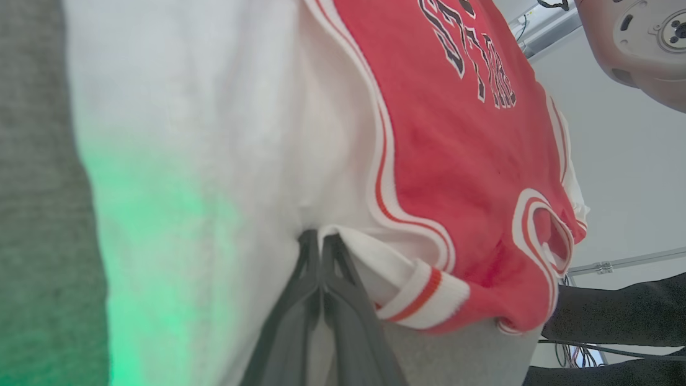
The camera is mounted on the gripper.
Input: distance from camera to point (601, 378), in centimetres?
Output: Its depth is about 43.9cm.
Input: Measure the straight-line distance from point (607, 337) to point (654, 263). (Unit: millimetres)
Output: Somewhere around 662mm.
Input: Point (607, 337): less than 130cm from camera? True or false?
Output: True
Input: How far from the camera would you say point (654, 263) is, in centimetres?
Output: Looks like 110.2cm.
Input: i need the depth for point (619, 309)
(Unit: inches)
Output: Looks like 27.2in.
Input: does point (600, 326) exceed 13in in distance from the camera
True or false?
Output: True
